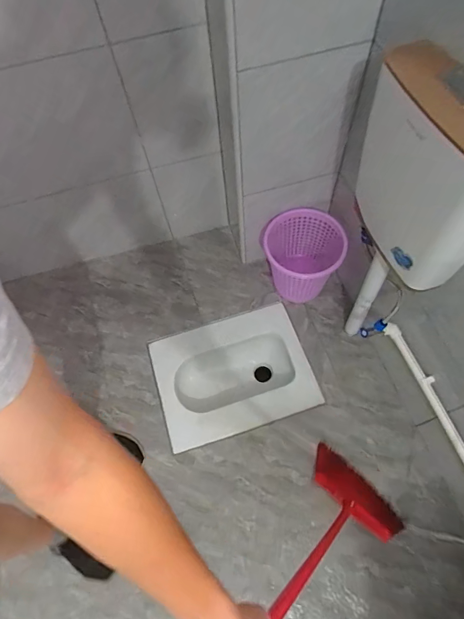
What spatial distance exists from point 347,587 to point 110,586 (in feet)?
2.24

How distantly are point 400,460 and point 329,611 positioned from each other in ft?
1.54

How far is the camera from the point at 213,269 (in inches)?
61.54

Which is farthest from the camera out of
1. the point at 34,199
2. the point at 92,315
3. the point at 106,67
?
the point at 92,315

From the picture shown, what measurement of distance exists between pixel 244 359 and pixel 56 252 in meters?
0.86

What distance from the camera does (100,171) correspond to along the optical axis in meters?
1.30

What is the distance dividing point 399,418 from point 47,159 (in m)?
1.45

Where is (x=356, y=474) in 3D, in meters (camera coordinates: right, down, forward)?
(0.388, 0.515, 1.173)

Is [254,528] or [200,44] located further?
[254,528]

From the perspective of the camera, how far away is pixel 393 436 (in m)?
1.22

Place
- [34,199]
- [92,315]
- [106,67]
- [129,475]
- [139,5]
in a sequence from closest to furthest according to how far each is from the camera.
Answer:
1. [129,475]
2. [106,67]
3. [139,5]
4. [34,199]
5. [92,315]

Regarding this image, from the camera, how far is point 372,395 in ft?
4.24

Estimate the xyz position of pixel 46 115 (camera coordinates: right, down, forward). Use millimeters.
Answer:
(-575, -601, 1161)

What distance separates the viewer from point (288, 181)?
123.9cm

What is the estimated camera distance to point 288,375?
1469 millimetres

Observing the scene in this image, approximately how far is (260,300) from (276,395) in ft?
1.24

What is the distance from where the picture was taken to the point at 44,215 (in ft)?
4.52

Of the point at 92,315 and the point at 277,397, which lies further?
the point at 92,315

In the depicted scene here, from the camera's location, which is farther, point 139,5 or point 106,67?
point 139,5

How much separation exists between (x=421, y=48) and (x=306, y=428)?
106.3 centimetres

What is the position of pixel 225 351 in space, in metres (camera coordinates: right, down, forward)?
(-0.026, 0.170, 1.509)

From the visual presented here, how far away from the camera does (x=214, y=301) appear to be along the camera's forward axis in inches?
59.53

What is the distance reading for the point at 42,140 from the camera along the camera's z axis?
3.985 ft
